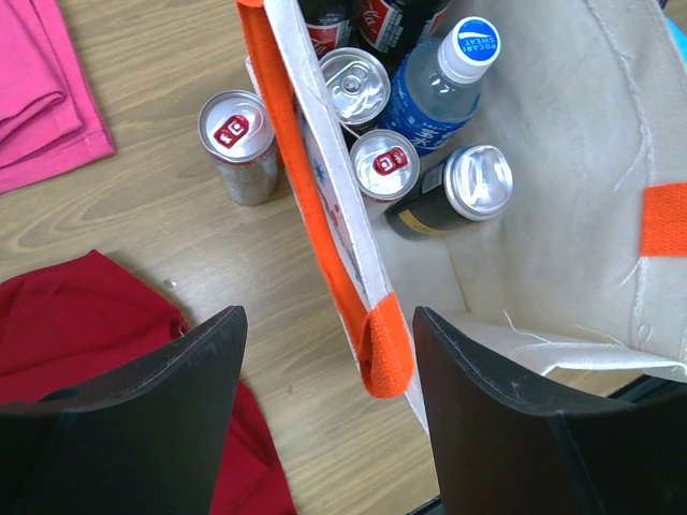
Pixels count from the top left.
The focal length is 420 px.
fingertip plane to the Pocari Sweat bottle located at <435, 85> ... 17 cm
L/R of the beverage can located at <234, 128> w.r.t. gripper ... Left
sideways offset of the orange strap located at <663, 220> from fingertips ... 17 cm right
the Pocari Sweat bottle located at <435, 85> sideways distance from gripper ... 6 cm right
